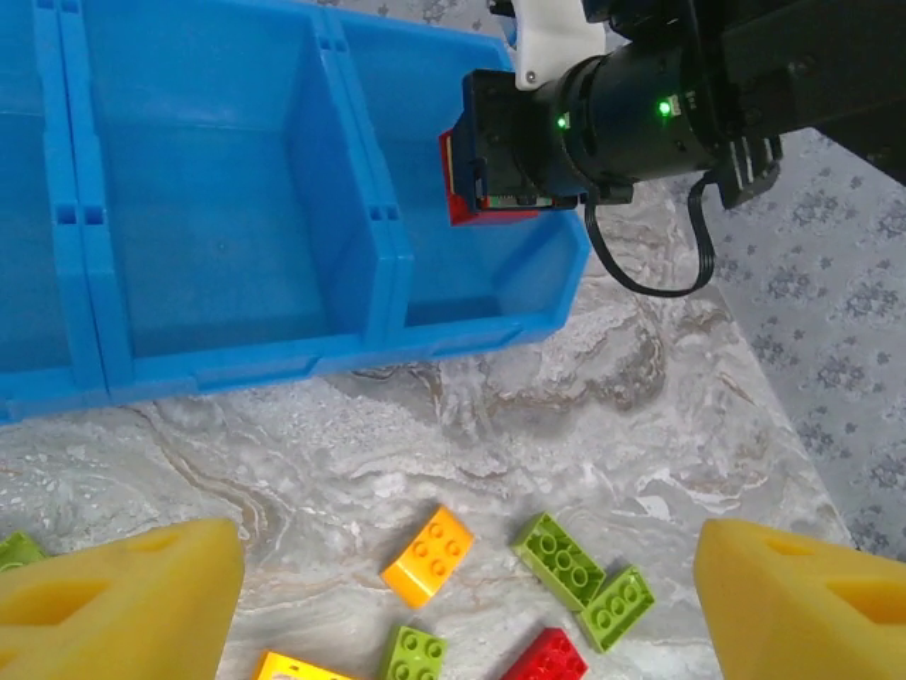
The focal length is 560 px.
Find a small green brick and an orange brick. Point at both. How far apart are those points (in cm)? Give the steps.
Small green brick: at (555, 558), depth: about 38.9 cm
Orange brick: at (442, 544), depth: about 35.9 cm
Gap in the image plane: about 8.2 cm
Depth gap = 38.9 - 35.9 = 3.0 cm
Total distance = sqrt(gap in the image plane^2 + depth gap^2) = sqrt(8.2^2 + 3.0^2) = 8.7 cm
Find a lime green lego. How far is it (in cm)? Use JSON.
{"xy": [414, 655], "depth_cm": 32.5}
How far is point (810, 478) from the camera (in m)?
0.568
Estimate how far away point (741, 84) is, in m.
0.171
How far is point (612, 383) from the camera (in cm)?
50.4
